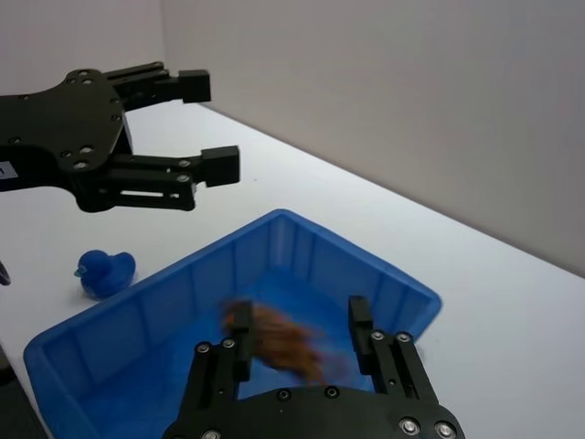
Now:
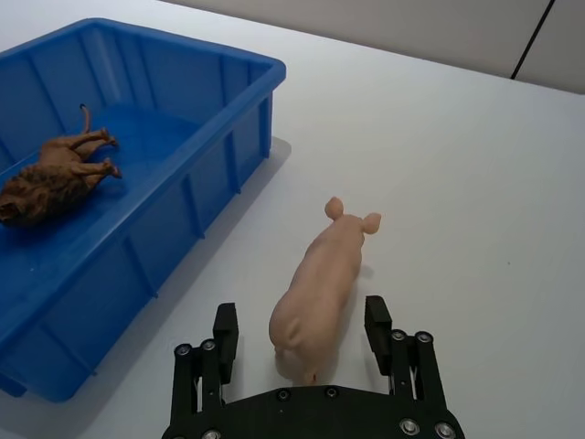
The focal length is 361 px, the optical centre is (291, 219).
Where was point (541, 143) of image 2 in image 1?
out of view
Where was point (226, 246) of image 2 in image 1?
out of view
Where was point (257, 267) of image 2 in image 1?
out of view
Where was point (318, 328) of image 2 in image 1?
out of view
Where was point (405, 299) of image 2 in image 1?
out of view
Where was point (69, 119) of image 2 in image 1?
[241, 282]
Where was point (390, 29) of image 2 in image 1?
[530, 233]
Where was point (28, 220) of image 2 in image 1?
hidden
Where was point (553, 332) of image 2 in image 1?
out of view
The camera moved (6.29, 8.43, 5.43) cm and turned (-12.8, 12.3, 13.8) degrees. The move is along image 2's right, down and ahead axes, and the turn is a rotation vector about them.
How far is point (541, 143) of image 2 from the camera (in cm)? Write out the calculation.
Match in image 1: out of view, so can't triangulate
Depth by eye: about 32.3 cm
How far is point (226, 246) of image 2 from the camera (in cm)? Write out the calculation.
Match in image 1: out of view, so can't triangulate
Depth by eye: about 23.1 cm
